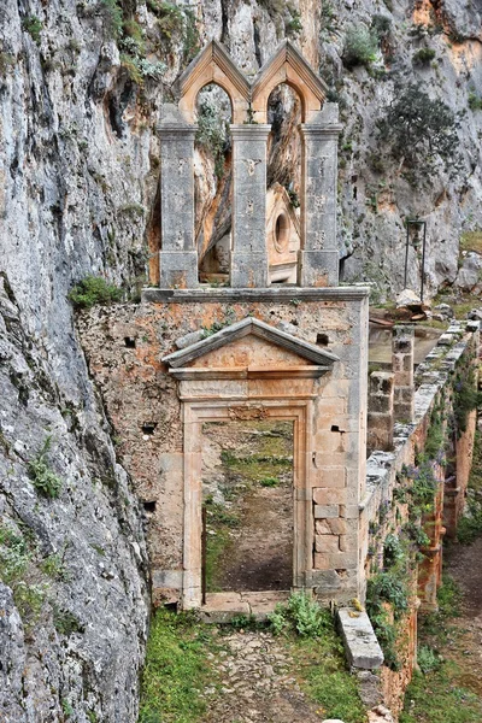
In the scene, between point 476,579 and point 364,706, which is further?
point 476,579

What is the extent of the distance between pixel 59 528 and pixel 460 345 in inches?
690

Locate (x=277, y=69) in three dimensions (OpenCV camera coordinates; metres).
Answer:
(0.39, -3.10, 8.52)

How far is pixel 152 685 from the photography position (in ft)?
24.0

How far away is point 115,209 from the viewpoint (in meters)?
13.6

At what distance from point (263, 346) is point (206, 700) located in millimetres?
3532

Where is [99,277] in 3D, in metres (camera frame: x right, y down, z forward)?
(-1.69, -1.00, 9.62)

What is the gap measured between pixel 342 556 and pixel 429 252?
102 ft

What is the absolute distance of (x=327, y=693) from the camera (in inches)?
295

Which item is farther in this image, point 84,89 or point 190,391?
point 84,89

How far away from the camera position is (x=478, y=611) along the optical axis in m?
15.5

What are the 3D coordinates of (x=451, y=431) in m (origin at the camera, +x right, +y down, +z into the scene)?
(4.91, 1.65, 18.77)

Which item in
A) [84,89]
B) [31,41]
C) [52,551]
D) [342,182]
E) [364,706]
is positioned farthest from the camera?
[342,182]

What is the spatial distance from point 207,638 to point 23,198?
16.2ft

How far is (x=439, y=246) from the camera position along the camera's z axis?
127 feet

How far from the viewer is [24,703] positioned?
4492 mm

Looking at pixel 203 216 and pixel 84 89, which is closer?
pixel 84 89

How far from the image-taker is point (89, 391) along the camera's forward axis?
845 centimetres

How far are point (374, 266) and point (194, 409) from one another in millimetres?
28490

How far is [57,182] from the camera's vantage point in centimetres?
922

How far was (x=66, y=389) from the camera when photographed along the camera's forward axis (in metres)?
7.88

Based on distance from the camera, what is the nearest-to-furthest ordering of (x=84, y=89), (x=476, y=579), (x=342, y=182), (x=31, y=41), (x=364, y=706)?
(x=364, y=706) → (x=31, y=41) → (x=84, y=89) → (x=476, y=579) → (x=342, y=182)

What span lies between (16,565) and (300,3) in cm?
2254
